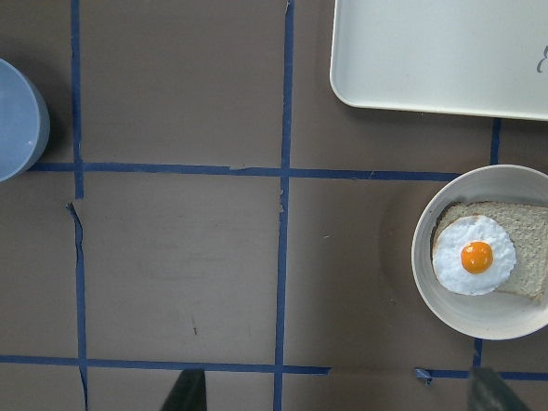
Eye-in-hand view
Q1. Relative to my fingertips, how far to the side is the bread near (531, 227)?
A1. Right 25.0 centimetres

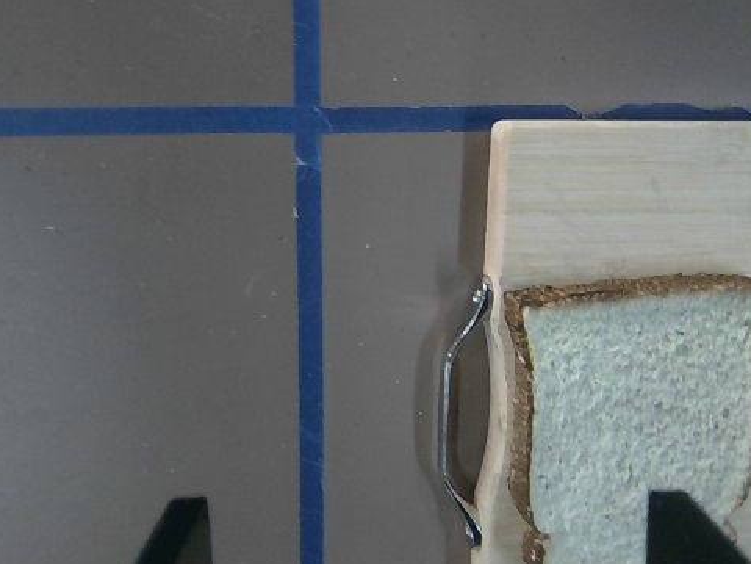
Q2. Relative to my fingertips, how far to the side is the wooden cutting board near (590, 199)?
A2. Right 7.4 centimetres

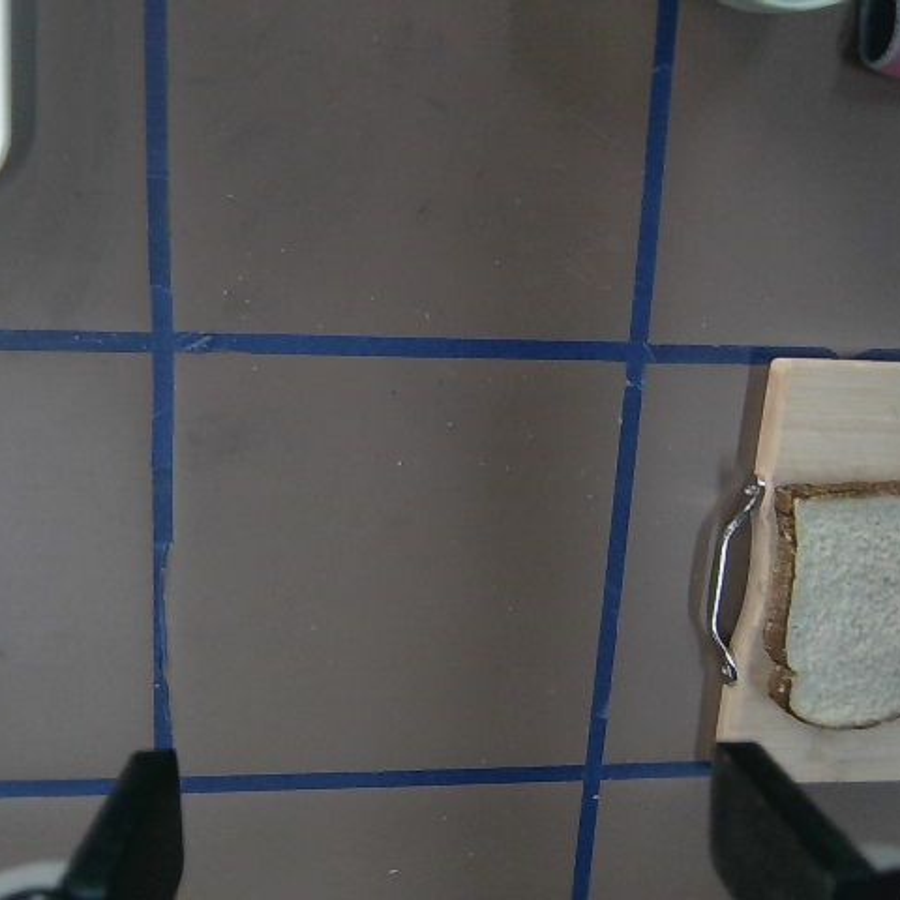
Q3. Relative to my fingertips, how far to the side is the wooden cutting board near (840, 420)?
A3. Right 22.8 centimetres

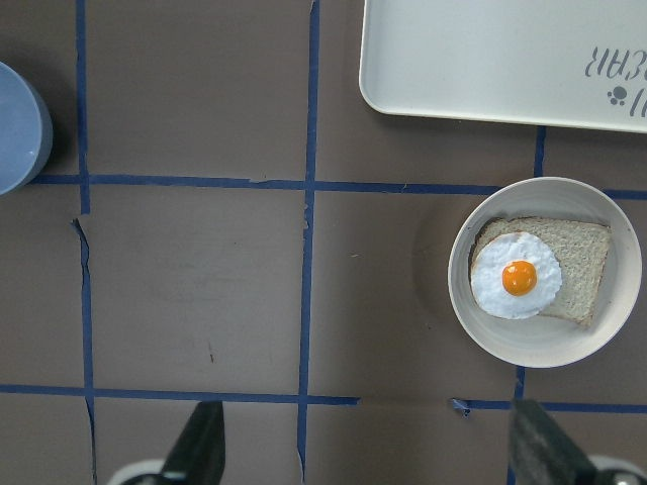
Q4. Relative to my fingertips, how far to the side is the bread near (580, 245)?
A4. Right 25.1 centimetres

